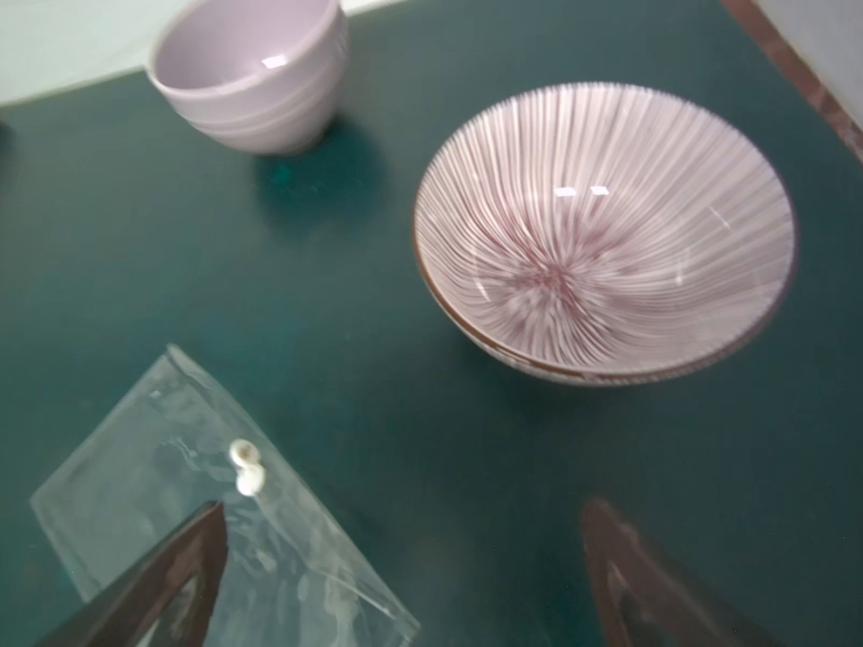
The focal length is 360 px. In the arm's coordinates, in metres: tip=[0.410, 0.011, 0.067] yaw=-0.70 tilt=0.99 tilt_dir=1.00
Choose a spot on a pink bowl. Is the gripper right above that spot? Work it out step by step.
Pink bowl: pixel (605, 230)
Going straight down, the gripper lands at: (427, 527)
Error right in the image ≈ 0.086 m
Error up in the image ≈ 0.110 m
Image right, in the arm's axes = (cos(yaw), sin(yaw)) = (cos(-0.70), sin(-0.70)) = (0.765, -0.644)
Image up, in the arm's axes = (-sin(yaw), cos(yaw)) = (0.644, 0.765)
Move = error right × image right + error up × image up = 0.086 × (0.765, -0.644) + 0.110 × (0.644, 0.765) = (0.137, 0.029) m
Target = tip + move = (0.410, 0.011) + (0.137, 0.029) = (0.547, 0.040) m
Length of the move = √(0.137² + 0.029²) = 0.140 m
Lined up (within 0.02 m)? 0.140 ≥ 0.02, so no
